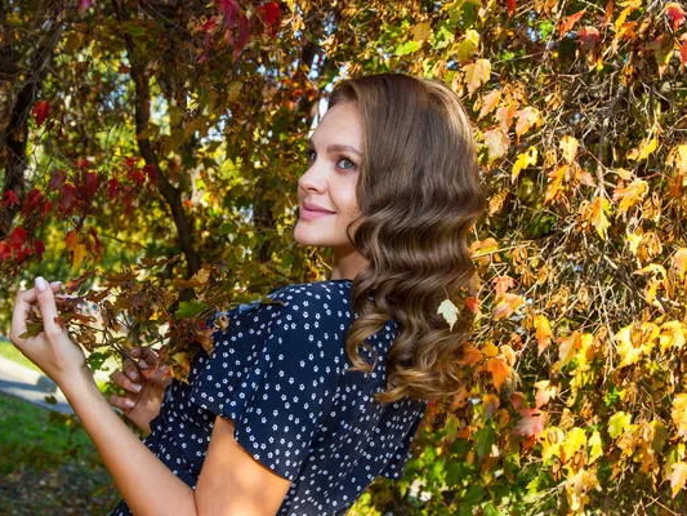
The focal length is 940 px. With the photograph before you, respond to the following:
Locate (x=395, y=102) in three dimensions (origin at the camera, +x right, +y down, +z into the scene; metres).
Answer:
(0.10, -0.31, 1.87)

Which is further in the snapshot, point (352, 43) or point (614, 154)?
point (352, 43)

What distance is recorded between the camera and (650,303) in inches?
106

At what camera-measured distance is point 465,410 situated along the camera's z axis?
3.01 m

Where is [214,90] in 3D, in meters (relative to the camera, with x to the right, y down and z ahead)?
(-0.47, -0.60, 3.40)

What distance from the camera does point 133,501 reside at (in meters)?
1.62

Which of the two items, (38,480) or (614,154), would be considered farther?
(38,480)

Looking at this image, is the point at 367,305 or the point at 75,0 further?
the point at 75,0

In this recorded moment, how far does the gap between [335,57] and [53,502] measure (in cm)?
517

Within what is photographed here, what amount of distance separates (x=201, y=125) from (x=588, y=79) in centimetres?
140

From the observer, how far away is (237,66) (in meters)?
3.39

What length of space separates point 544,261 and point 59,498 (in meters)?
6.00

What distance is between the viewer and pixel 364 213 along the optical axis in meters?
1.85

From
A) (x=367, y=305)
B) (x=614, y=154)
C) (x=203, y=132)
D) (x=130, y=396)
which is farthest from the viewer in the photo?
(x=203, y=132)

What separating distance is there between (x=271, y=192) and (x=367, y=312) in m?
2.53

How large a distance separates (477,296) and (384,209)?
1.10 meters

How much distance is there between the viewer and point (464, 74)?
2955 millimetres

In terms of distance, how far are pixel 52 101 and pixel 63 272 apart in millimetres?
9293

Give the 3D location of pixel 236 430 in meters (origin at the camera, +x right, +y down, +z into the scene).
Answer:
(-0.18, 0.29, 1.59)

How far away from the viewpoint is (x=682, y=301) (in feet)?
9.26

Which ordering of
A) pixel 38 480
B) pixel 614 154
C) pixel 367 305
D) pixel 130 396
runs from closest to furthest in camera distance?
pixel 367 305 < pixel 130 396 < pixel 614 154 < pixel 38 480

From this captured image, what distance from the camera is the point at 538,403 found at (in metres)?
2.89

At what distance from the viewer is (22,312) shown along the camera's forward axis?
1690 mm
